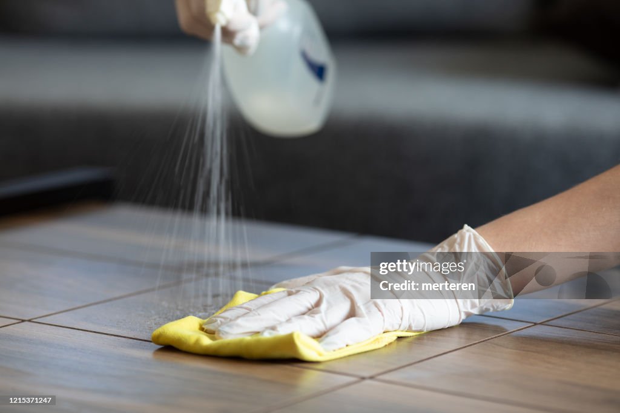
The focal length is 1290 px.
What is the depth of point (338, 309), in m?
0.921
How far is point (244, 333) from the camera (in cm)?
89.1
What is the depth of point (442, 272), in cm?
97.9
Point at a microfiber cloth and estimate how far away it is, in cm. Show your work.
Location: (259, 344)
Edges: (153, 333), (421, 333)
Span in the image = 421 - 153 = 268 px
Physical span ≈ 18.2 cm
Distance = focal length · physical span / span in the image = 1290 · 18.2 / 268 = 87.6 cm
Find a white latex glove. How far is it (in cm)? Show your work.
Location: (355, 307)
Edges: (203, 327), (508, 282)
Span in the image = √((508 - 203)² + (327 - 282)²) = 308 px
Physical span ≈ 22.2 cm
Distance = focal length · physical span / span in the image = 1290 · 22.2 / 308 = 93.0 cm
